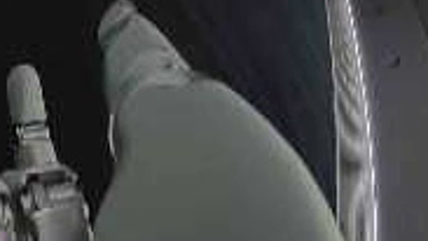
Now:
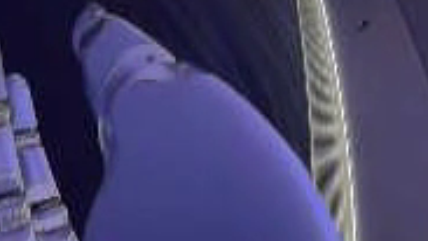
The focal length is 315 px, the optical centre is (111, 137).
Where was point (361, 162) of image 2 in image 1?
[386, 202]
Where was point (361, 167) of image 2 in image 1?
[386, 207]
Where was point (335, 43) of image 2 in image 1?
[366, 77]
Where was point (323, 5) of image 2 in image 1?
[356, 40]
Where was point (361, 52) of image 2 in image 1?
[391, 89]
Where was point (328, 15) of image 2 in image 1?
[360, 49]
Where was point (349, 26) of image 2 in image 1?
[381, 62]
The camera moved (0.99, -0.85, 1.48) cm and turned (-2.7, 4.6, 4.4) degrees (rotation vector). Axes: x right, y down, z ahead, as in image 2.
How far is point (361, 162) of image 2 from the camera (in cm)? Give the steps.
In image 1: (386, 202)
Lens distortion: too large to triangulate
Estimated depth ~ 151.9 cm
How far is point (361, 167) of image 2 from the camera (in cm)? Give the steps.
In image 1: (386, 207)
Lens distortion: too large to triangulate
Estimated depth ~ 151.1 cm
